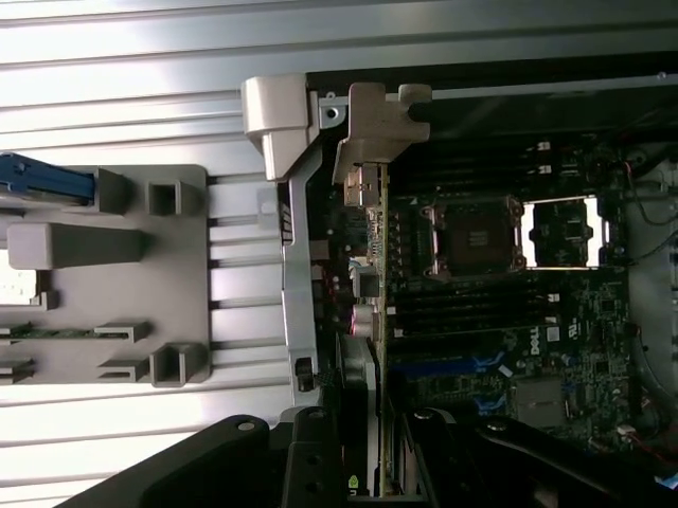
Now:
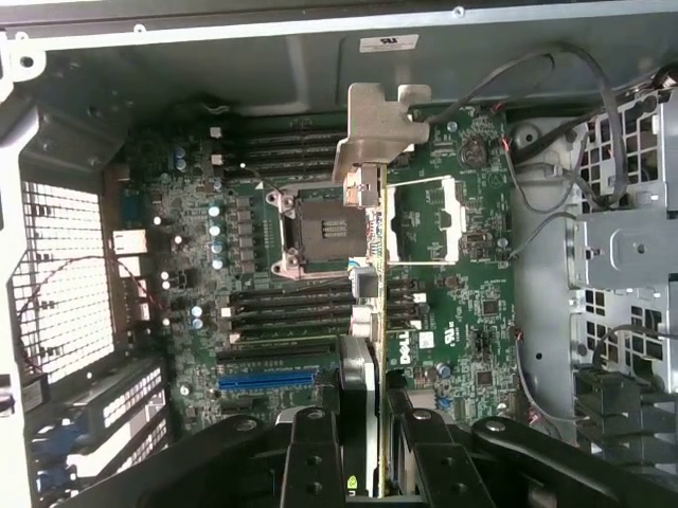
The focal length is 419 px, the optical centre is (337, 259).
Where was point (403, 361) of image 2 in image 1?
[533, 352]
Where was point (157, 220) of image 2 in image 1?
[330, 231]
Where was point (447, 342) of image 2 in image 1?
[571, 336]
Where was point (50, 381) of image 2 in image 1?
hidden
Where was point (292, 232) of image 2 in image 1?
[444, 241]
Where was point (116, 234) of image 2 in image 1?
hidden
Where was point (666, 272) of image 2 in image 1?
out of view
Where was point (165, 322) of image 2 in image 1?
[335, 319]
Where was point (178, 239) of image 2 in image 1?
[348, 247]
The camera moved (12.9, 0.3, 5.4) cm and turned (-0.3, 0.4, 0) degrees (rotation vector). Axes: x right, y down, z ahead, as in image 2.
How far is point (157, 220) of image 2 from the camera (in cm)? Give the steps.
In image 1: (330, 231)
Lens distortion: small
Corrected for the turn = (330, 231) rotated by (0.3, -0.4, 0) degrees = (327, 229)
Parallax in x = 327 - 157 = 170 px
Pixels from centre = 327 - 337 = -10 px
Depth = (focal length · move right - pixels from centre · move ahead) / parallax = (419 · 12.9 - (-10) · 5.4) / 170 = (5405.1 - (-54)) / 170 = 5459.1 / 170 = 32.1 cm
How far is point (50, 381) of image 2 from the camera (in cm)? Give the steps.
In image 1: hidden, so can't triangulate
Depth by eye ≈ 22.5 cm
